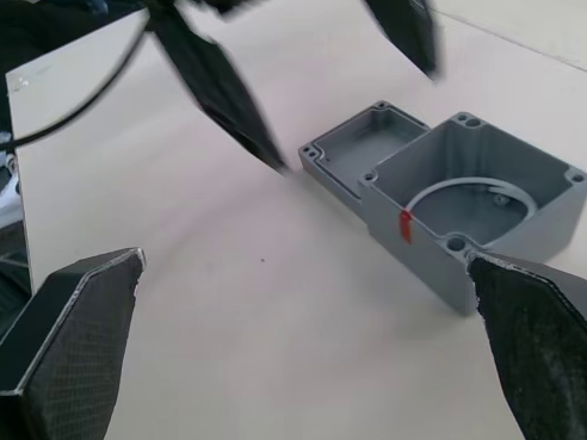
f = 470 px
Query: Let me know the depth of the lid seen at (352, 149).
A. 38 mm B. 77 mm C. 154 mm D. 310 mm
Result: D
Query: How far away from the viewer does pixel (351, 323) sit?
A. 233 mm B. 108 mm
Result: A
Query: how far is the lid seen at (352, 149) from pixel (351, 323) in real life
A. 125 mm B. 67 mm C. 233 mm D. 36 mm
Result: A
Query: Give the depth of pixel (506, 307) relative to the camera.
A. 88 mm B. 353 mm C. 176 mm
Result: A
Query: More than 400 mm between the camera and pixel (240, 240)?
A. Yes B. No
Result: B
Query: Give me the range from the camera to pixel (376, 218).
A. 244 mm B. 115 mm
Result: A
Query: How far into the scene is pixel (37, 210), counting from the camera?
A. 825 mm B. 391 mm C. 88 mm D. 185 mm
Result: B
